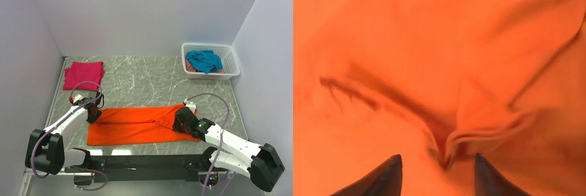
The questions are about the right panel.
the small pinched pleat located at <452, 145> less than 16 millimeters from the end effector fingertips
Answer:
no
